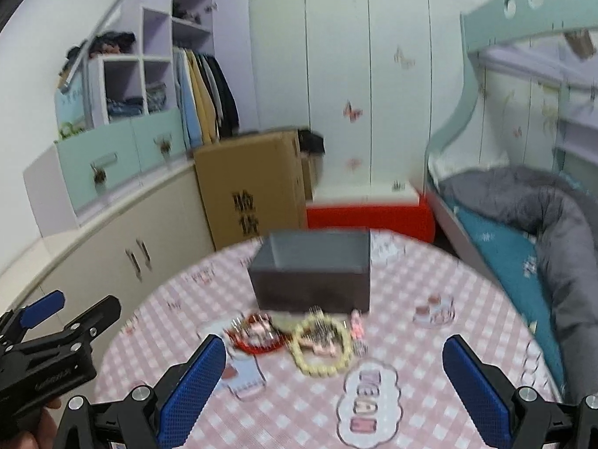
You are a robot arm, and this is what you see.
> I'd like the distance from the camera to the tall cardboard box at 251,185. [inches] Reply in plain English.
43.7 in or so.
> Looking at this photo, what's the depth of the dark grey box at 298,271? [inches] Reply in plain English.
Approximately 11.7 in.
> Is the breadth of the dark grey box at 298,271 smaller than 12 in? True or false?
True.
> How far do you reckon the tall cardboard box at 251,185 is from the dark grey box at 298,271? [inches] Reply in plain English.
I'd say 36.9 in.
